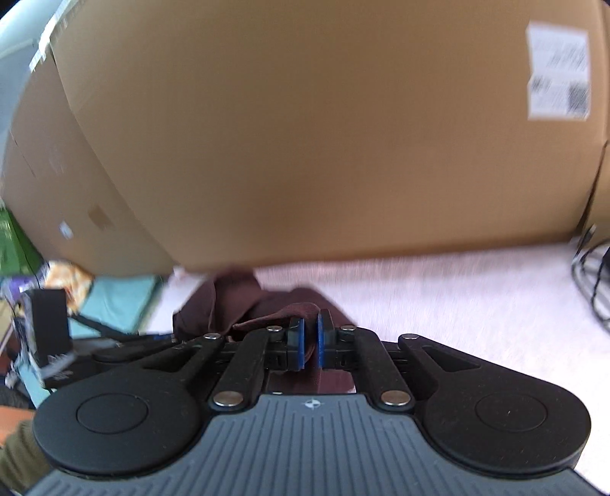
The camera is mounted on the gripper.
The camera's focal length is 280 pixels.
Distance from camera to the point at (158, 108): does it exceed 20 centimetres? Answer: Yes.
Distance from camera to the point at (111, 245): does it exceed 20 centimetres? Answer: Yes.
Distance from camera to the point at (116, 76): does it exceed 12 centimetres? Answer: Yes.
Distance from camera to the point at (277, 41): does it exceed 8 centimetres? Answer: Yes.
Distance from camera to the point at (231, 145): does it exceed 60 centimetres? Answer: No.
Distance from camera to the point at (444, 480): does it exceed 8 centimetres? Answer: No.
